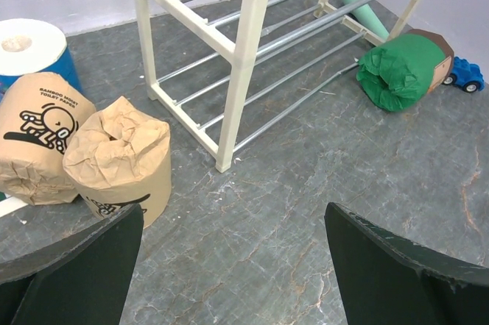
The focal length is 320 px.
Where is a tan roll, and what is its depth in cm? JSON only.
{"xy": [45, 109], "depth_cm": 34.3}
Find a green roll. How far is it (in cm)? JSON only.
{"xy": [405, 65], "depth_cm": 50.2}
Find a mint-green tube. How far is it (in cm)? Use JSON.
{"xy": [366, 16], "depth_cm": 68.4}
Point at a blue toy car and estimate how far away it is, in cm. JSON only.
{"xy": [465, 76], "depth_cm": 62.7}
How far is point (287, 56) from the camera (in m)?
0.623
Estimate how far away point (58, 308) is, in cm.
7.8
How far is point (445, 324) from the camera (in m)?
0.065
